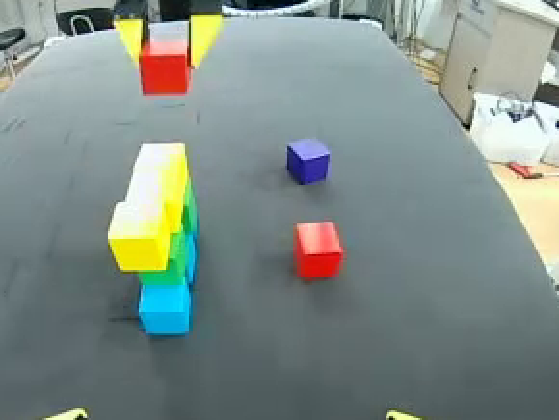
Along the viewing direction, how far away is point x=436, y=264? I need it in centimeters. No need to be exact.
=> around 33 cm
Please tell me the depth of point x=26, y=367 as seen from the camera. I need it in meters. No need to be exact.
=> around 0.24 m
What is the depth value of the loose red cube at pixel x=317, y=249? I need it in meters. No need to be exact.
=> around 0.30 m
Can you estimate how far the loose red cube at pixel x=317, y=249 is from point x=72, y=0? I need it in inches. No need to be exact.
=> around 128 in
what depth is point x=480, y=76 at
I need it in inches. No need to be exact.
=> around 71 in
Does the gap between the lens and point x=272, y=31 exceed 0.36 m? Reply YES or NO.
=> YES
